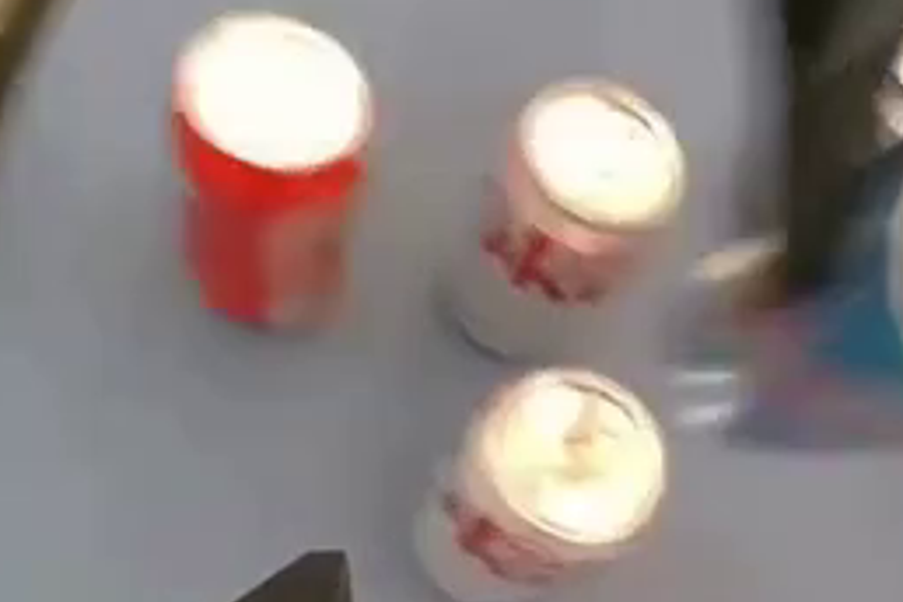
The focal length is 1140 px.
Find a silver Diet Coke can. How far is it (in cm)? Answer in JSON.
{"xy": [551, 481], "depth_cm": 34.5}
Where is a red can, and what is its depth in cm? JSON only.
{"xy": [271, 89], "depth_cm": 35.2}
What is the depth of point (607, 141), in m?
0.383
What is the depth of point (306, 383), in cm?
45.3
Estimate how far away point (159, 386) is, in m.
0.435
